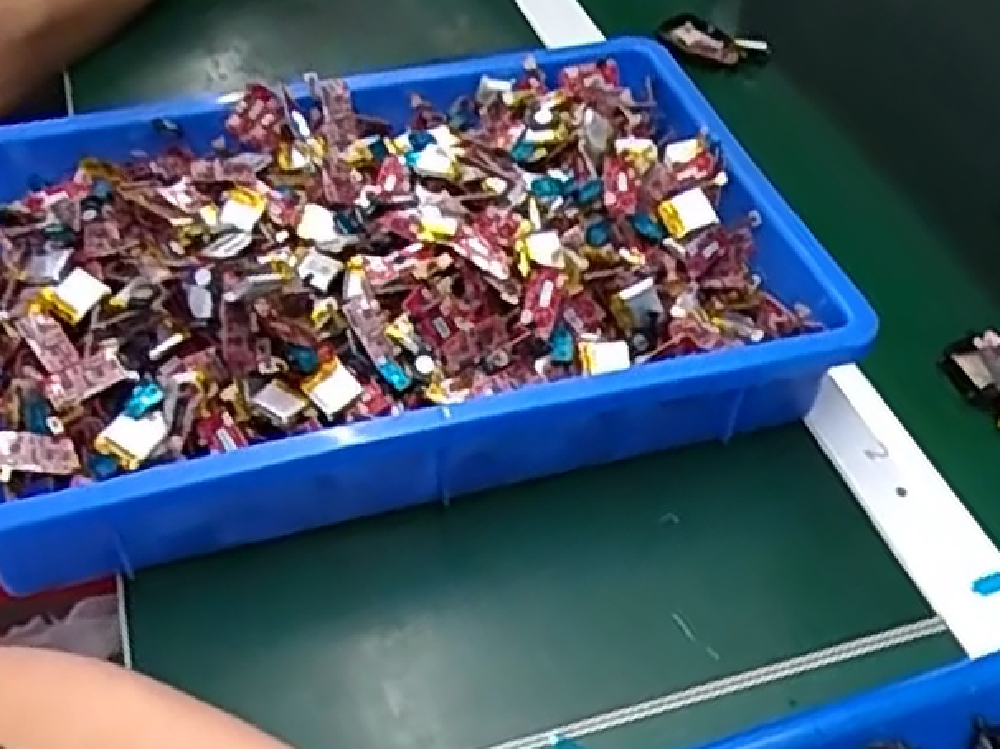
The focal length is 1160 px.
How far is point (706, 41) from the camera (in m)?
0.755
